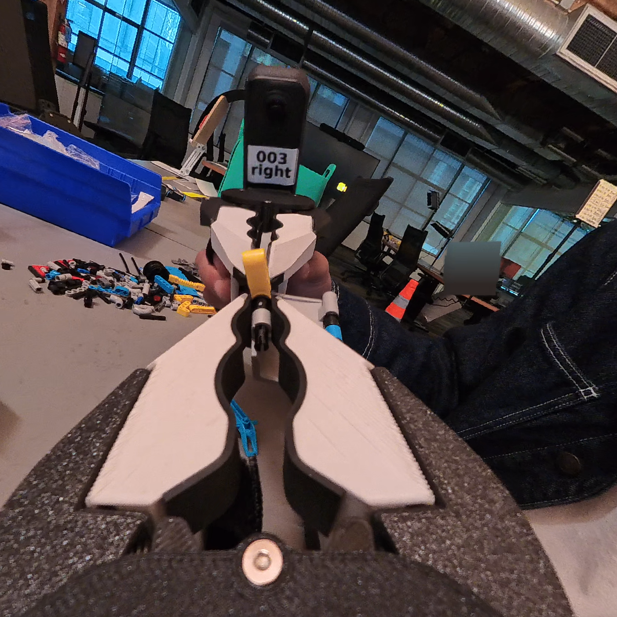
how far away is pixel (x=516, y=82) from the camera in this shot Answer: about 4614 mm
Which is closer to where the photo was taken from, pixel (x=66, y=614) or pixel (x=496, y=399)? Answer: pixel (x=66, y=614)
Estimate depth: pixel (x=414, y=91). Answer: about 5253 mm
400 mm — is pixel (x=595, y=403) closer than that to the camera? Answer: yes
